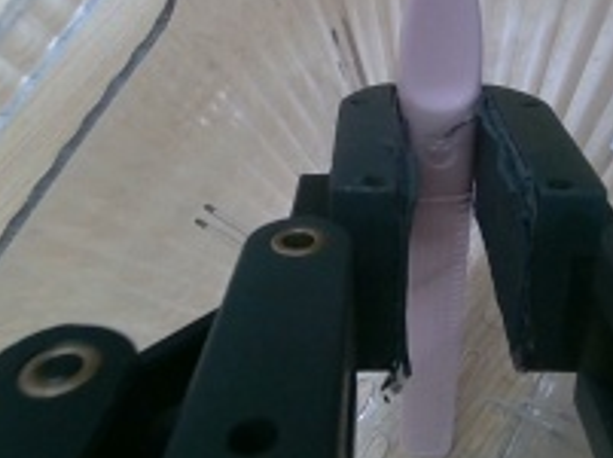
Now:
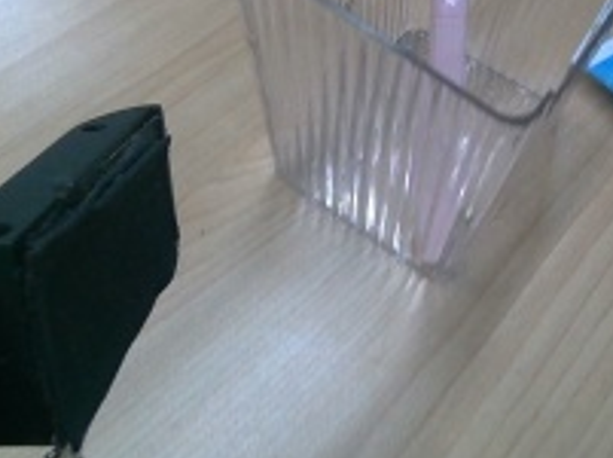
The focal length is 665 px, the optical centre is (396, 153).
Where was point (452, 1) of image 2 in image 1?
moved
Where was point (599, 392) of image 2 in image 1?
out of view
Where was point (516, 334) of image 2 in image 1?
out of view
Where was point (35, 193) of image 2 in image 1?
on the gripper
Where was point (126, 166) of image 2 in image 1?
on the gripper
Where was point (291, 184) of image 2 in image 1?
hidden
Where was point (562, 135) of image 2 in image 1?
out of view
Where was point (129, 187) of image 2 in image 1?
on the gripper
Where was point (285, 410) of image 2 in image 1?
out of view
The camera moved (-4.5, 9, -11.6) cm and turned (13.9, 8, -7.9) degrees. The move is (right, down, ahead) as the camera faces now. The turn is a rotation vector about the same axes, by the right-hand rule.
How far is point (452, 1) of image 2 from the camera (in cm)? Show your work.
Match in image 1: it moved, so can't triangulate
Depth ≈ 22.0 cm
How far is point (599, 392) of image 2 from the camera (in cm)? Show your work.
Match in image 1: out of view, so can't triangulate
Depth ≈ 22.2 cm
